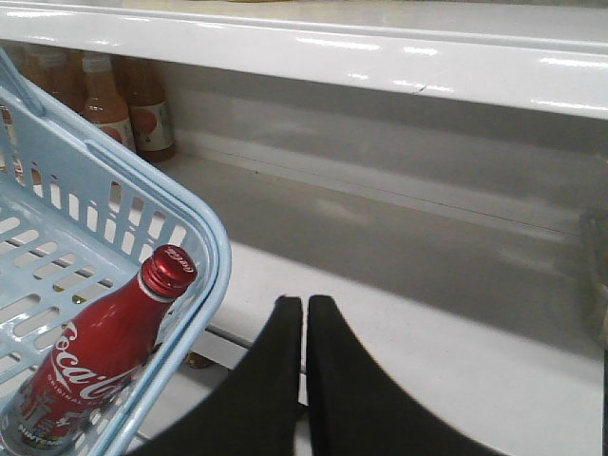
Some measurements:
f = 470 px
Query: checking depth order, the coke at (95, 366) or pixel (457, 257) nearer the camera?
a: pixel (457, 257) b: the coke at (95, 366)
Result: b
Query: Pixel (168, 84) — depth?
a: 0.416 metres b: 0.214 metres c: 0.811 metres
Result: c
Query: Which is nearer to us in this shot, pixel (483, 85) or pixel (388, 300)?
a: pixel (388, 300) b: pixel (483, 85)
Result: b
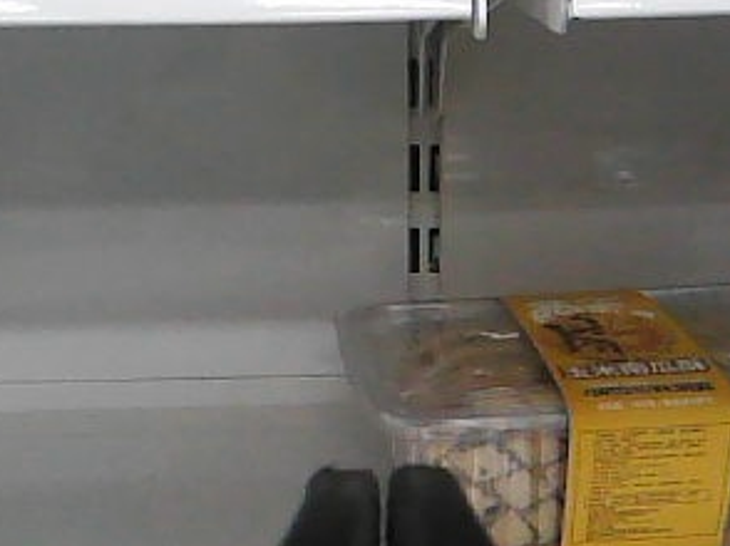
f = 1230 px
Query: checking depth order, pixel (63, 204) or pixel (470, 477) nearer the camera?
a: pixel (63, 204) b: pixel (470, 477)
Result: b
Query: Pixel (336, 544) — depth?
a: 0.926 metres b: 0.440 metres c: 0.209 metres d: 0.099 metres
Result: d
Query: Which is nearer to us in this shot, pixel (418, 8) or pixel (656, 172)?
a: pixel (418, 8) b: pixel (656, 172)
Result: a
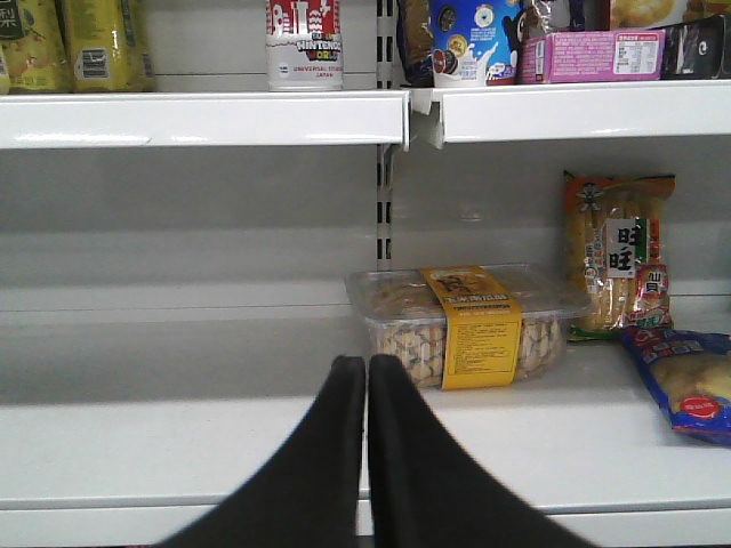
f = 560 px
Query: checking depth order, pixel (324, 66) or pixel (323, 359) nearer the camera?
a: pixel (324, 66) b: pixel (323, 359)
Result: a
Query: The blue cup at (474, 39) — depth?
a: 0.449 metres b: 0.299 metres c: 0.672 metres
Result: a
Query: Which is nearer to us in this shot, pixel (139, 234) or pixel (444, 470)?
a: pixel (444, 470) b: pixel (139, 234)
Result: a
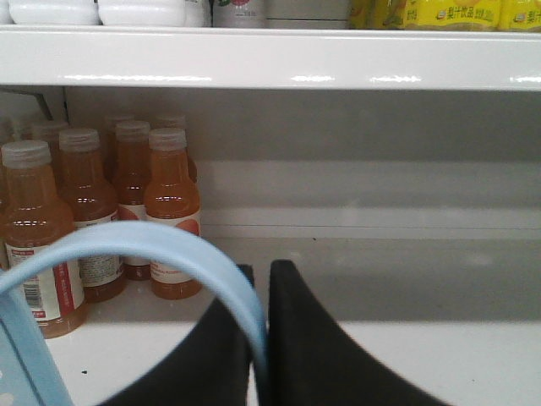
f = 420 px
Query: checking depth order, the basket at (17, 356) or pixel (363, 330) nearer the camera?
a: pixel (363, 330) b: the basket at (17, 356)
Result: b
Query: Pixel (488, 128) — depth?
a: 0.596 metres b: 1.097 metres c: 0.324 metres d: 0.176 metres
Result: a
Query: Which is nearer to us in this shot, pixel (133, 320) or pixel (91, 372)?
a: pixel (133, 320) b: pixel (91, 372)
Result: b
